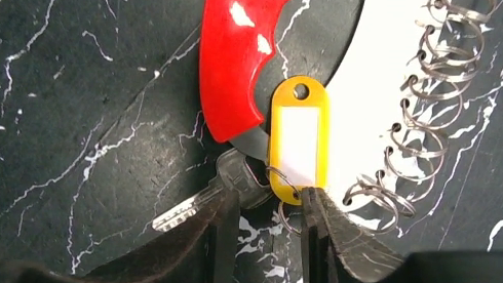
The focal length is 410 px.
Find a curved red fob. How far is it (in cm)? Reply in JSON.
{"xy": [244, 22], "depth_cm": 14.0}
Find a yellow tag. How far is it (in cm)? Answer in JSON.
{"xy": [297, 139], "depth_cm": 15.2}
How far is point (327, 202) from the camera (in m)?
0.12
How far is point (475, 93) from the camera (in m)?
0.17
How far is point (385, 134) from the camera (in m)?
0.17
